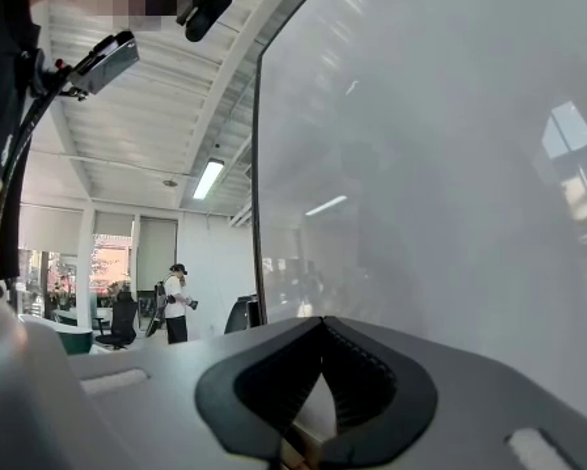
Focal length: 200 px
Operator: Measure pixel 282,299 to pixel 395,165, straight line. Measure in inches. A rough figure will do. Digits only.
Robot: 8
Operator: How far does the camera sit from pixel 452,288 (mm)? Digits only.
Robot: 93
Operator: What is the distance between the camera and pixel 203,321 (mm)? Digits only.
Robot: 3889
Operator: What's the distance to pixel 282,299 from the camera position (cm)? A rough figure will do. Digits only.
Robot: 24
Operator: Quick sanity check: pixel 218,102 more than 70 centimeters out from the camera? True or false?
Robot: true
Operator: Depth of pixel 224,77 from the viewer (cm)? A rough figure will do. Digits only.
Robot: 133
